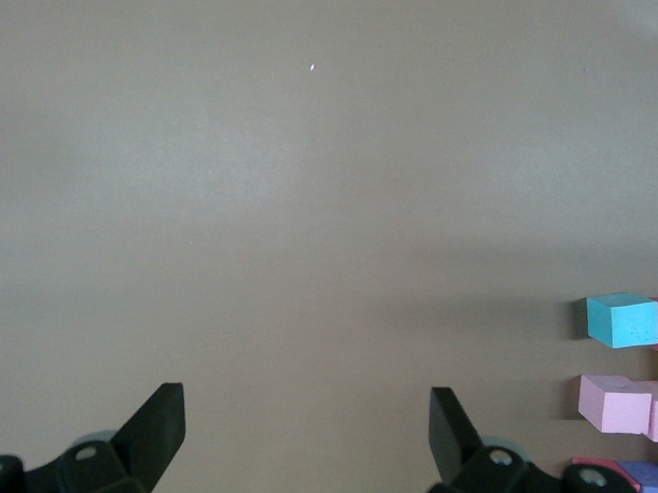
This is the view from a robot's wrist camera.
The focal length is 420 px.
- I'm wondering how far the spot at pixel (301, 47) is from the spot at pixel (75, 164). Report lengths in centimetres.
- 36.8 cm
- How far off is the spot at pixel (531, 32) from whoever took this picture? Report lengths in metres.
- 0.569 m
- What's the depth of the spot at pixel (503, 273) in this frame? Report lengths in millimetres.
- 607 mm
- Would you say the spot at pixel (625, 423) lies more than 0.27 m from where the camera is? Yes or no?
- yes
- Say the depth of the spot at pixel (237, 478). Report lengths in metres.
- 0.659 m
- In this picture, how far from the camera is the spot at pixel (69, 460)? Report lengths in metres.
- 0.104 m
